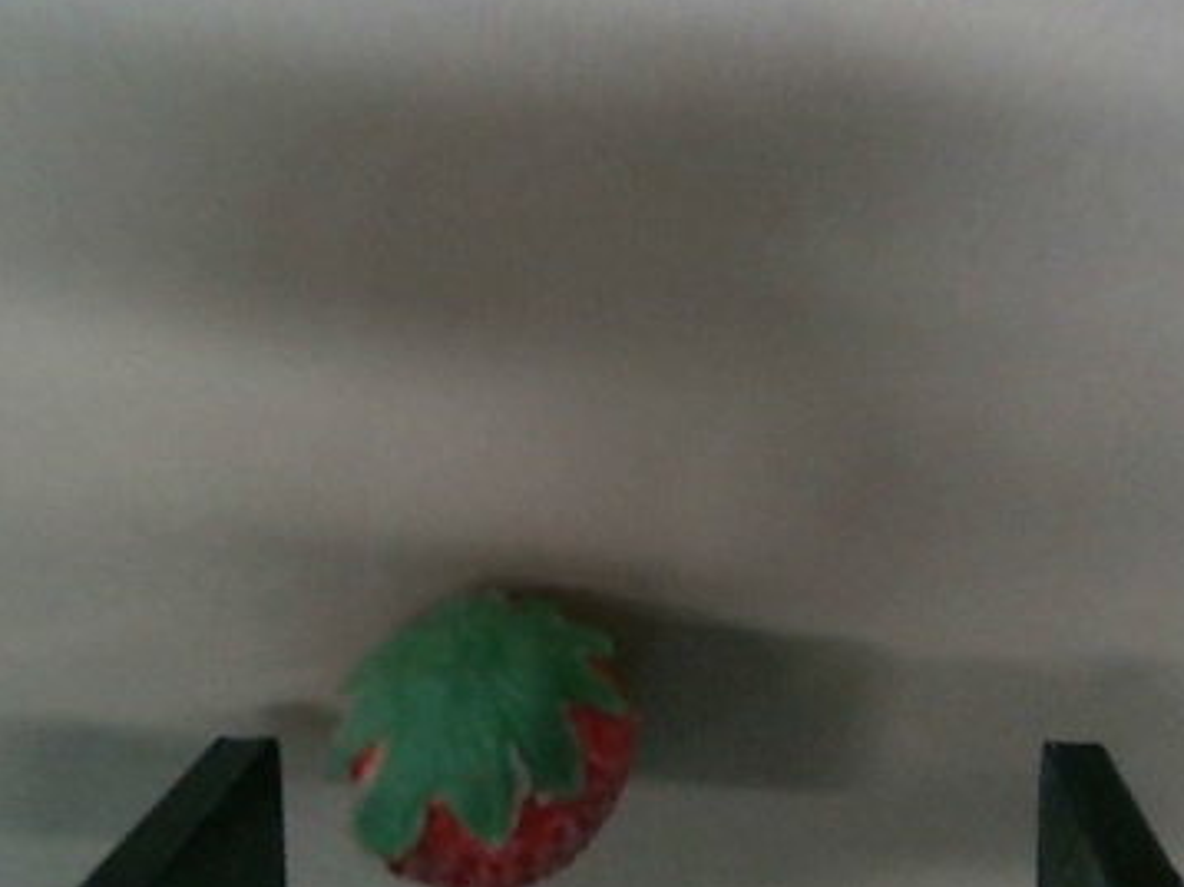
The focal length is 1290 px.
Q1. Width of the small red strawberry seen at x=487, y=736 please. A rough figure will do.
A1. Roughly 3 centimetres.

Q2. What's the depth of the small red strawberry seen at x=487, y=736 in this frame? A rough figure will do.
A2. About 13 centimetres from the camera.

